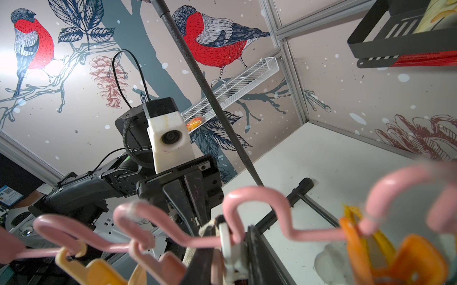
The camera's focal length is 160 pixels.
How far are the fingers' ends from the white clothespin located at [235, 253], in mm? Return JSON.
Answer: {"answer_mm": 18}
